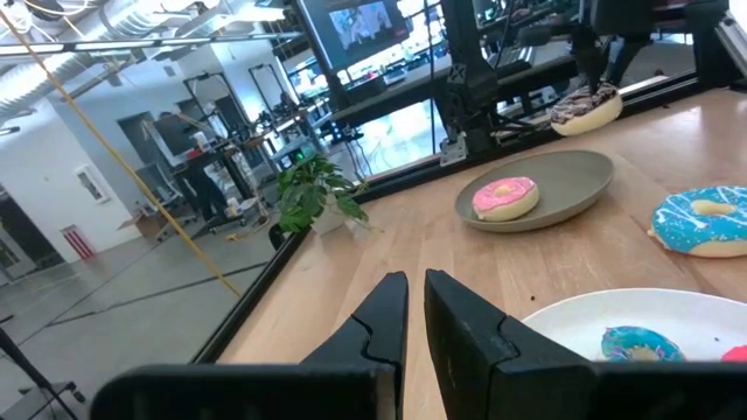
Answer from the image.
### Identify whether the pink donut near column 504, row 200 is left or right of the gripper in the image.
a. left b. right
b

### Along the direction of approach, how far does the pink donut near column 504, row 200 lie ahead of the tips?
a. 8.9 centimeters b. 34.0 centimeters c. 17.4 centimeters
b

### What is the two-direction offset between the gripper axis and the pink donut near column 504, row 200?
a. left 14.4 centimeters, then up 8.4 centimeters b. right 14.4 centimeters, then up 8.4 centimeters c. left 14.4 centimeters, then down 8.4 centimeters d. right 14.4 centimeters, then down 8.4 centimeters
d

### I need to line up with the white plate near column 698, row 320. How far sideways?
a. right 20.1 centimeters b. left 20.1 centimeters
a

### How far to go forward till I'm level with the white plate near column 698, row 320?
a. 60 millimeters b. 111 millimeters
b

